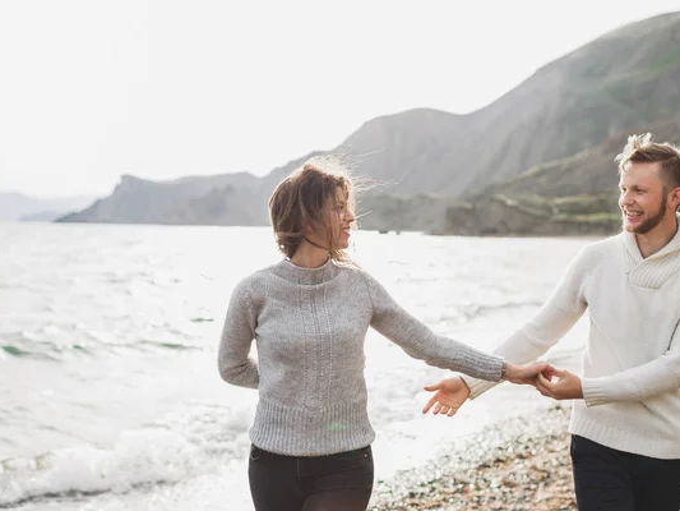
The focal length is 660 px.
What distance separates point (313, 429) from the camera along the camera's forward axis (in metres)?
2.92

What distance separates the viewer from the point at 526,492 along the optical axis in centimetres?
721

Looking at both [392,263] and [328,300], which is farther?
[392,263]

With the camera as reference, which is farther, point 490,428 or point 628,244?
point 490,428

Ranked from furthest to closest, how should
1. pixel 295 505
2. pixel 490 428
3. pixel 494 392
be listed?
1. pixel 494 392
2. pixel 490 428
3. pixel 295 505

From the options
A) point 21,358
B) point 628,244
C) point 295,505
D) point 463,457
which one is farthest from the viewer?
point 21,358

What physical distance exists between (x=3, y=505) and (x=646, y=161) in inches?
305

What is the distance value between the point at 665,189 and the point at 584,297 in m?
0.70

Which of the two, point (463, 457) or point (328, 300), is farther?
point (463, 457)

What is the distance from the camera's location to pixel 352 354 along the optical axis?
9.94 feet

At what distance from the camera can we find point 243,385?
3.30 meters

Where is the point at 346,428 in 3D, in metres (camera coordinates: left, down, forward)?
(-0.03, 0.78, 2.98)

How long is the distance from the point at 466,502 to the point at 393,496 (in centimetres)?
81

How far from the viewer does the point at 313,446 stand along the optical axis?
290 centimetres

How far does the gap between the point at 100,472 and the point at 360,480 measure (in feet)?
21.9

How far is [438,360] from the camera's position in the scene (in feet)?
11.1

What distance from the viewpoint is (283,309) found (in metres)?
2.96

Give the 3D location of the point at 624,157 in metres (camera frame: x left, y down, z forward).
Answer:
(-1.52, -0.52, 3.55)

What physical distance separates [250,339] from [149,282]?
39.3 m

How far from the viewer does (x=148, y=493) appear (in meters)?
7.86

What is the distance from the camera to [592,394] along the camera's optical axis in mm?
3345

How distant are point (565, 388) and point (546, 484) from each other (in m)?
4.52

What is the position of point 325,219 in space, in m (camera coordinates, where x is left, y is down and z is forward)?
(0.06, -0.16, 2.94)
